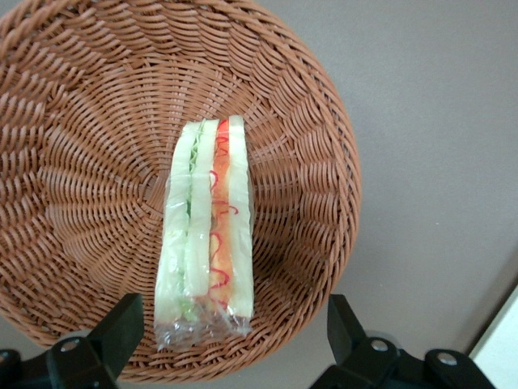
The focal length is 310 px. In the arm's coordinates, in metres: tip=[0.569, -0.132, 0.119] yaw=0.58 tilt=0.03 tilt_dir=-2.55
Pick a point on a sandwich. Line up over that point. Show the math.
Sandwich: pixel (205, 234)
Going straight down, the gripper lands at: (237, 299)
Error right in the image ≈ -0.018 m
Error up in the image ≈ 0.031 m
Image right, in the arm's axes = (cos(yaw), sin(yaw)) = (cos(0.58), sin(0.58)) = (0.836, 0.548)
Image up, in the arm's axes = (-sin(yaw), cos(yaw)) = (-0.548, 0.836)
Move = error right × image right + error up × image up = -0.018 × (0.836, 0.548) + 0.031 × (-0.548, 0.836) = (-0.032, 0.016) m
New position = tip + move = (0.569, -0.132) + (-0.032, 0.016) = (0.537, -0.116) m
Length of the move = √((-0.032)² + 0.016²) = 0.036 m
Lined up already (within 0.02 m)? 0.036 ≥ 0.02, so no
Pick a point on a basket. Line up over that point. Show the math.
Basket: pixel (80, 121)
Going straight down, the gripper lands at: (237, 299)
Error right in the image ≈ -0.133 m
Error up in the image ≈ 0.099 m
Image right, in the arm's axes = (cos(yaw), sin(yaw)) = (cos(0.58), sin(0.58)) = (0.836, 0.548)
Image up, in the arm's axes = (-sin(yaw), cos(yaw)) = (-0.548, 0.836)
Move = error right × image right + error up × image up = -0.133 × (0.836, 0.548) + 0.099 × (-0.548, 0.836) = (-0.165, 0.010) m
New position = tip + move = (0.569, -0.132) + (-0.165, 0.010) = (0.404, -0.122) m
Length of the move = √((-0.165)² + 0.010²) = 0.165 m
Lined up already (within 0.02 m)? 0.165 ≥ 0.02, so no
